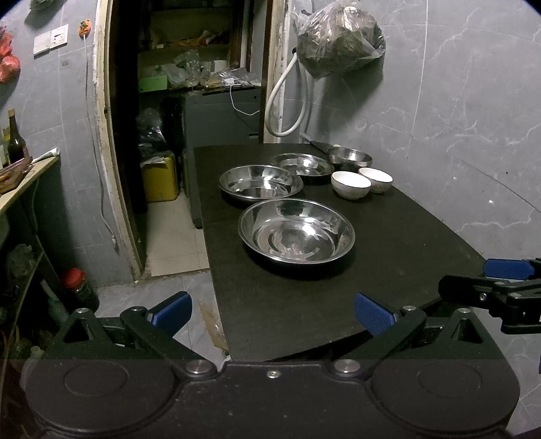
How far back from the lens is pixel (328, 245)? 0.361 metres
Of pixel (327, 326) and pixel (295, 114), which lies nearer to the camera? pixel (327, 326)
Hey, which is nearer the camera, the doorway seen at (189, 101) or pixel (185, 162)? the doorway seen at (189, 101)
